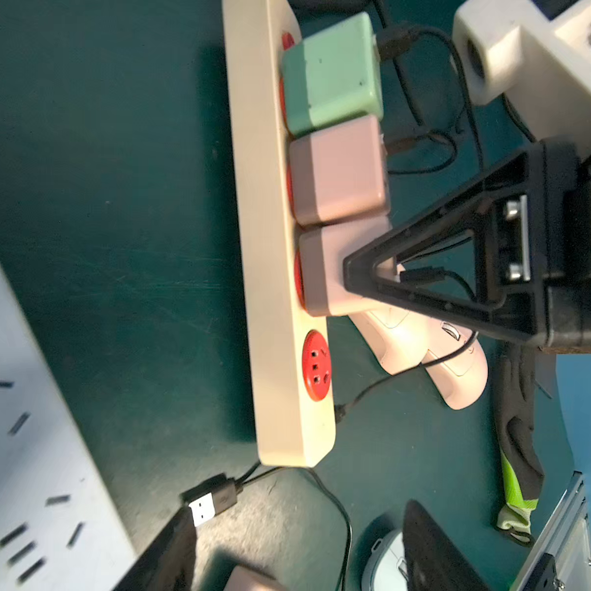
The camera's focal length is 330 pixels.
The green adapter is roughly 4.5 cm across.
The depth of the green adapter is 15.1 cm.
